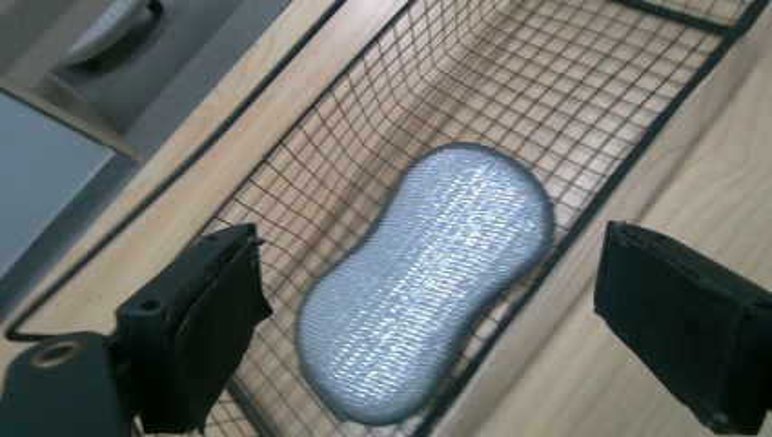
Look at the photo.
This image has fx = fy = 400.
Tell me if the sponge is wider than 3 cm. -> yep
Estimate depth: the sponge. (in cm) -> It's roughly 22.0 cm from the lens.
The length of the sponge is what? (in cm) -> Best guess, 17.4 cm.
